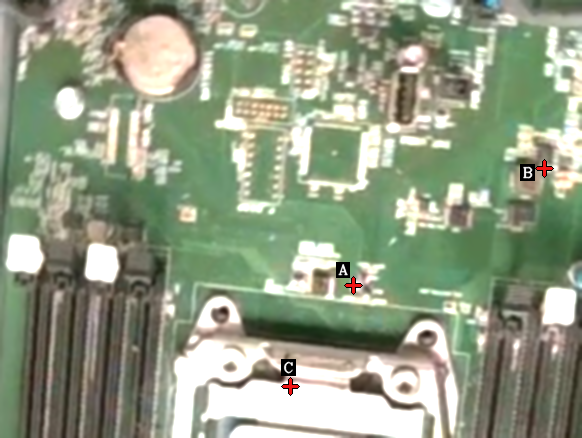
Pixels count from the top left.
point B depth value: 8.4 inches.
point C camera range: 8.5 inches.
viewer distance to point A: 8.7 inches.
